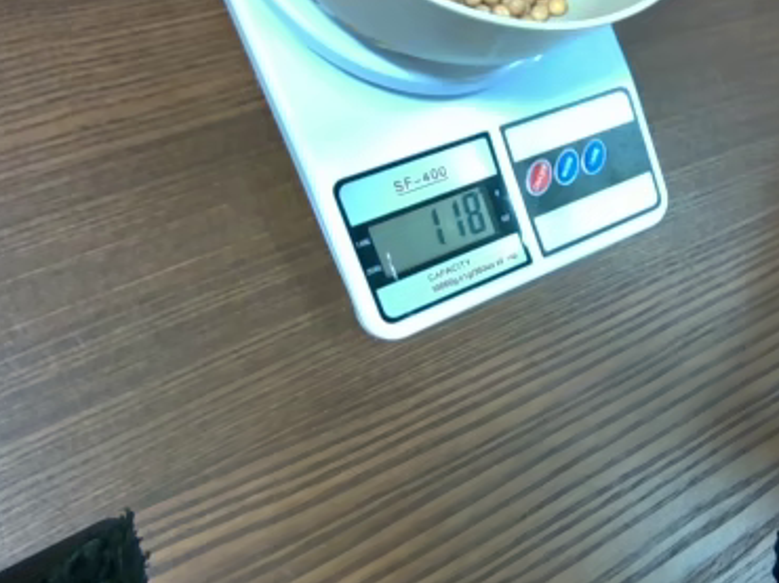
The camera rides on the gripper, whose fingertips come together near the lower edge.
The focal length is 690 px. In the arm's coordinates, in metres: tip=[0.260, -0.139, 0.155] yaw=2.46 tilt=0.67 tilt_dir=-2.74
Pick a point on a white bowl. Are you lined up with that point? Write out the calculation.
White bowl: at (417, 24)
Where the gripper would land if it went straight down: (313, 464)
Offset right in the picture ≈ 0.013 m
Offset up in the picture ≈ 0.129 m
Picture right, in the arm's axes = (cos(yaw), sin(yaw)) = (cos(2.46), sin(2.46)) = (-0.777, 0.630)
Picture up, in the arm's axes = (-sin(yaw), cos(yaw)) = (-0.630, -0.777)
Move = offset right × picture right + offset up × picture up = 0.013 × (-0.777, 0.630) + 0.129 × (-0.630, -0.777) = (-0.091, -0.092) m
Target = tip + move = (0.260, -0.139) + (-0.091, -0.092) = (0.169, -0.231) m
Length of the move = √((-0.091)² + (-0.092)²) = 0.129 m
Lined up (within 0.02 m)? 0.129 ≥ 0.02, so no
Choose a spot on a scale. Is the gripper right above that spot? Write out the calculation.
Scale: at (478, 169)
Where the gripper would land if it went straight down: (313, 464)
Offset right in the picture ≈ 0.056 m
Offset up in the picture ≈ 0.114 m
Picture right, in the arm's axes = (cos(yaw), sin(yaw)) = (cos(2.46), sin(2.46)) = (-0.777, 0.630)
Picture up, in the arm's axes = (-sin(yaw), cos(yaw)) = (-0.630, -0.777)
Move = offset right × picture right + offset up × picture up = 0.056 × (-0.777, 0.630) + 0.114 × (-0.630, -0.777) = (-0.115, -0.053) m
Target = tip + move = (0.260, -0.139) + (-0.115, -0.053) = (0.145, -0.192) m
Length of the move = √((-0.115)² + (-0.053)²) = 0.127 m
Lined up (within 0.02 m)? 0.127 ≥ 0.02, so no
